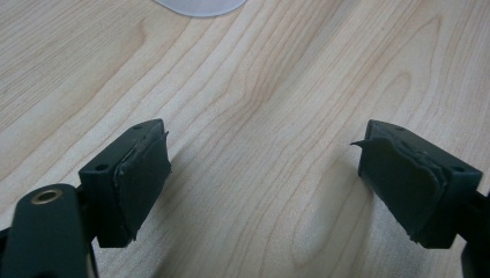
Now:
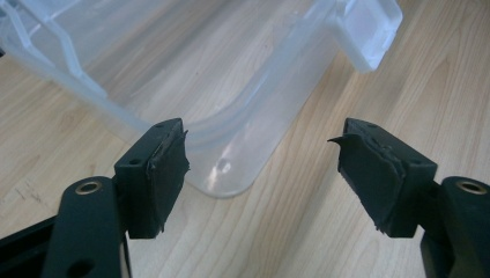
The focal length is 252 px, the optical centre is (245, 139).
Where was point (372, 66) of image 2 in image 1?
out of view
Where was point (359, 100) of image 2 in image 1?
out of view
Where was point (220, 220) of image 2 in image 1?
[192, 43]
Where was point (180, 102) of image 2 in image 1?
out of view
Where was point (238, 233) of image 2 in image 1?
[217, 58]
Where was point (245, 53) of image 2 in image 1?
out of view
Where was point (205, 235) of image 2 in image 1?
[168, 58]
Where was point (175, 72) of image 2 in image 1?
out of view
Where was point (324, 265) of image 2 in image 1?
[336, 98]
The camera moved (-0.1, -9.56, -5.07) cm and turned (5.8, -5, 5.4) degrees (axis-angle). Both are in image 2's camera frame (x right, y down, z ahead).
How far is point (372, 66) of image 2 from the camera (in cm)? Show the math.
Match in image 1: out of view, so can't triangulate
Depth by eye: about 16.9 cm
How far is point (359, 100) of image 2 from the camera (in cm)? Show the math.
Match in image 1: out of view, so can't triangulate
Depth by eye: about 22.9 cm
